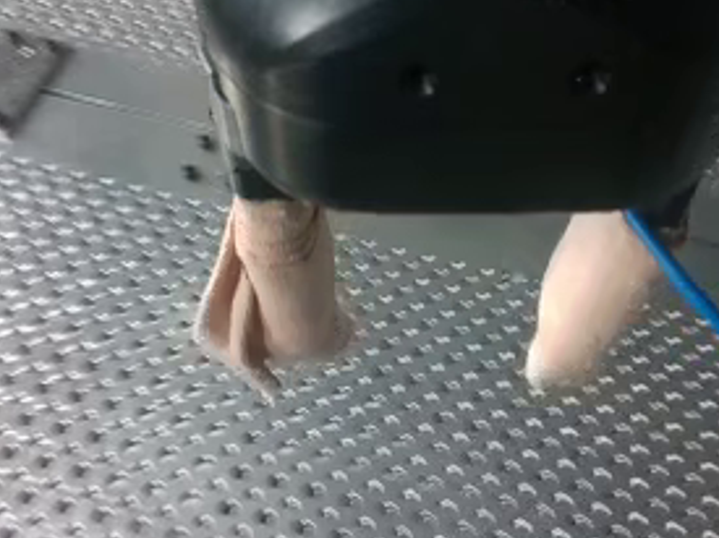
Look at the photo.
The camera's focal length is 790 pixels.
[request] Which object lies further away from the lens, point (95, 228) or point (356, 489)? Answer in a sentence.
[reply] Comparing how far point (95, 228) and point (356, 489) are from the camera, the farther is point (95, 228).
[request] What is the depth value of point (537, 411)? Answer in a sentence.
[reply] In this image, the depth of point (537, 411) is roughly 45.5 centimeters.
[request] What's the distance from my viewpoint to point (267, 468)? Answer in a sentence.
[reply] The distance between the camera and point (267, 468) comes out to 42.9 centimeters.
